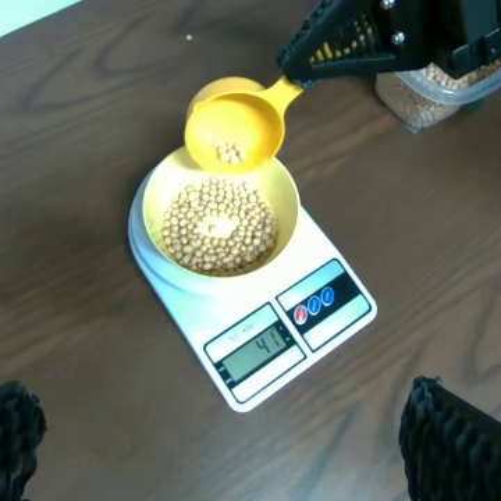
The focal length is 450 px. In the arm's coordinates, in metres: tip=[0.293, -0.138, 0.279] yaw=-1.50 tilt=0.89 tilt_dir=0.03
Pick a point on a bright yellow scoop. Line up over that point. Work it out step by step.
Bright yellow scoop: at (237, 110)
Spot straight below the gripper: (208, 445)
Gap right in the image ≈ 0.012 m
Gap up in the image ≈ 0.192 m
Image right, in the arm's axes = (cos(yaw), sin(yaw)) = (cos(-1.50), sin(-1.50)) = (0.071, -0.997)
Image up, in the arm's axes = (-sin(yaw), cos(yaw)) = (0.997, 0.071)
Move = gap right · image right + gap up · image up = 0.012 · (0.071, -0.997) + 0.192 · (0.997, 0.071) = (0.192, 0.002) m
Target = tip + move = (0.293, -0.138) + (0.192, 0.002) = (0.485, -0.136) m
Length of the move = √(0.192² + 0.002²) = 0.192 m
Lined up before moving (within 0.02 m)? 0.192 ≥ 0.02, so no
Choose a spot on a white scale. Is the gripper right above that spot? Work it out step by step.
White scale: at (260, 331)
Spot straight below the gripper: (208, 445)
Gap right in the image ≈ 0.040 m
Gap up in the image ≈ 0.086 m
Image right, in the arm's axes = (cos(yaw), sin(yaw)) = (cos(-1.50), sin(-1.50)) = (0.071, -0.997)
Image up, in the arm's axes = (-sin(yaw), cos(yaw)) = (0.997, 0.071)
Move = gap right · image right + gap up · image up = 0.040 · (0.071, -0.997) + 0.086 · (0.997, 0.071) = (0.089, -0.034) m
Target = tip + move = (0.293, -0.138) + (0.089, -0.034) = (0.382, -0.172) m
Length of the move = √(0.089² + (-0.034)²) = 0.095 m
Lined up (within 0.02 m)? 0.095 ≥ 0.02, so no
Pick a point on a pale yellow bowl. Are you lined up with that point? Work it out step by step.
Pale yellow bowl: at (177, 173)
Spot straight below the gripper: (208, 445)
Gap right in the image ≈ -0.032 m
Gap up in the image ≈ 0.205 m
Image right, in the arm's axes = (cos(yaw), sin(yaw)) = (cos(-1.50), sin(-1.50)) = (0.071, -0.997)
Image up, in the arm's axes = (-sin(yaw), cos(yaw)) = (0.997, 0.071)
Move = gap right · image right + gap up · image up = -0.032 · (0.071, -0.997) + 0.205 · (0.997, 0.071) = (0.202, 0.046) m
Target = tip + move = (0.293, -0.138) + (0.202, 0.046) = (0.495, -0.092) m
Length of the move = √(0.202² + 0.046²) = 0.207 m
Lined up (within 0.02 m)? 0.207 ≥ 0.02, so no
